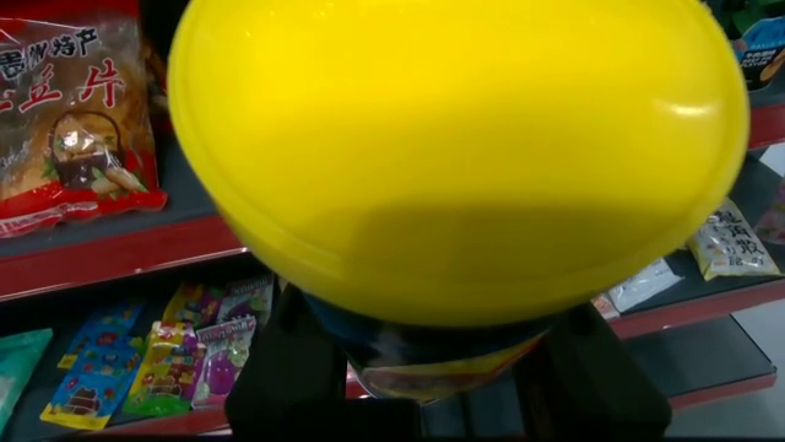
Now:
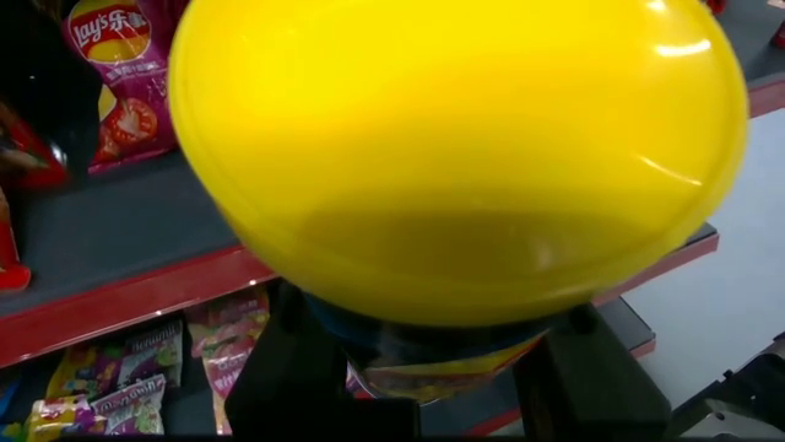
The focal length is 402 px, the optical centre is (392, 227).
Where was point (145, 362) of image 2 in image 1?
[240, 305]
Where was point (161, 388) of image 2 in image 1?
[252, 328]
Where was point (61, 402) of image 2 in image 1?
[173, 326]
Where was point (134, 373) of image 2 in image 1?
[230, 312]
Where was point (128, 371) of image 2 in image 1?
[226, 310]
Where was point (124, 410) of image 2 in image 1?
[220, 342]
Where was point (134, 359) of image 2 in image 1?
[231, 300]
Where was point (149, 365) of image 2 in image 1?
[243, 307]
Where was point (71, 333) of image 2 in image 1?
[193, 252]
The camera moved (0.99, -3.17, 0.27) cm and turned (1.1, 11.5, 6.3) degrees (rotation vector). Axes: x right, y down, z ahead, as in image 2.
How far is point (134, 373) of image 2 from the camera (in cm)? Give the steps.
Match in image 1: (230, 312)
Lens distortion: small
With the camera's turn undone = (230, 312) rotated by (-1.1, -11.5, -6.3) degrees = (138, 354)
Shift in y = 354 - 373 = -19 px
Pixels from centre = 354 - 227 = 127 px
Depth = (focal length · move down - pixels from centre · move ahead) / shift = (402 · (-3.17) - 127 · 0.27) / (-19) = (-1274.34 - 34.29) / (-19) = -1308.63 / (-19) = 68.9 cm
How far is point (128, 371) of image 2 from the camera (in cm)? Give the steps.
Match in image 1: (226, 310)
Lens distortion: small
With the camera's turn undone = (226, 310) rotated by (-1.1, -11.5, -6.3) degrees = (133, 352)
Shift in y = 352 - 371 = -19 px
Pixels from centre = 352 - 227 = 125 px
Depth = (focal length · move down - pixels from centre · move ahead) / shift = (402 · (-3.17) - 125 · 0.27) / (-19) = (-1274.34 - 33.75) / (-19) = -1308.09 / (-19) = 68.8 cm
